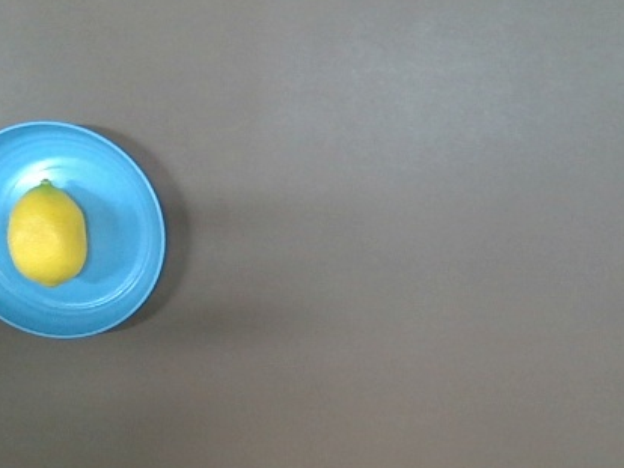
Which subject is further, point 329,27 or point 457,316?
point 457,316

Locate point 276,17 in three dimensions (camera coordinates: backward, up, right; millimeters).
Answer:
(-525, 189, -31)

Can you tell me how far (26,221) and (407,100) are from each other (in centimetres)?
34.6

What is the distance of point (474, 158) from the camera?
1.767 feet

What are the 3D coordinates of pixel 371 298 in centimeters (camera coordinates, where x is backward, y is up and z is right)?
(-56.1, -6.3, 5.8)

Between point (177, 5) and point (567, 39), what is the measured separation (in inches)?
13.61

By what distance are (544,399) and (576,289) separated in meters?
0.117

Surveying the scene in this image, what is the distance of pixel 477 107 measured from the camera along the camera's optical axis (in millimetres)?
532

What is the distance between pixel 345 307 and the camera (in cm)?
56.3

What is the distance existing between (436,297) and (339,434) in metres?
0.172

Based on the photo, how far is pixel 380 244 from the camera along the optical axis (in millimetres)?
553

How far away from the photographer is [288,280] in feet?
1.840

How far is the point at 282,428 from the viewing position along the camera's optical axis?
0.584 meters

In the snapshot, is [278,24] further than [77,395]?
No

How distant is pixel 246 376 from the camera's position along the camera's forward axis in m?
0.577

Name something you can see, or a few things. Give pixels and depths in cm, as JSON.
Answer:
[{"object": "blue plate", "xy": [118, 267], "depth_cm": 55.2}, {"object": "lemon", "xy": [48, 235], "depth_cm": 49.7}]

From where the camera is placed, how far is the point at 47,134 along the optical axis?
1.747 ft
